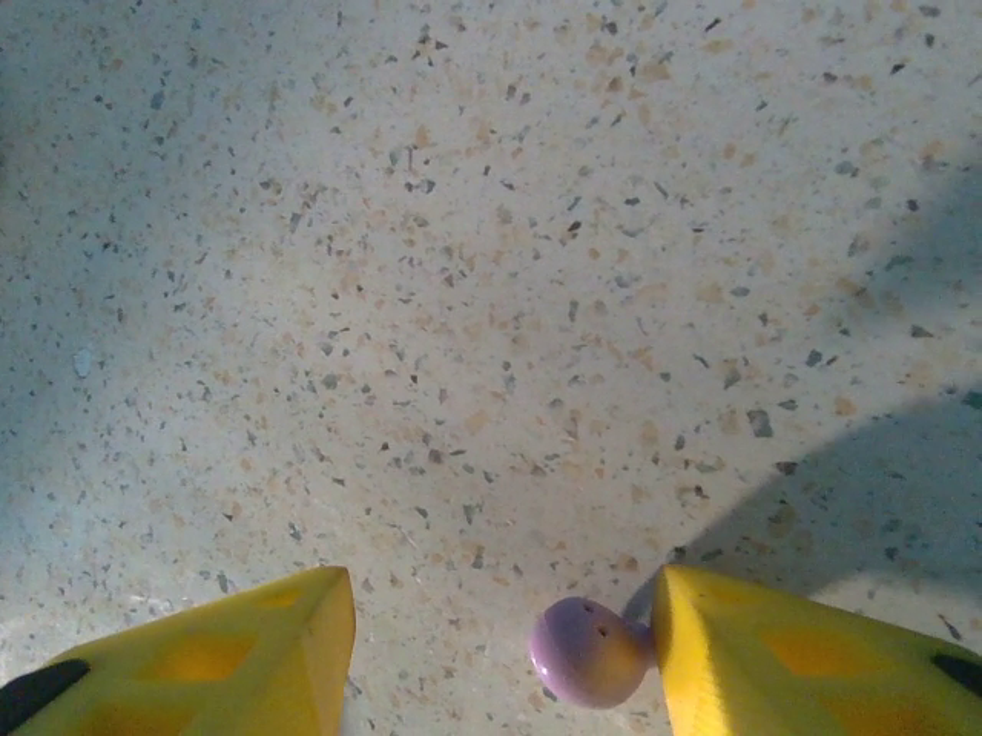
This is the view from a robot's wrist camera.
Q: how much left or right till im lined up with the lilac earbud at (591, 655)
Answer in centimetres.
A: I'd say 1.4 cm right.
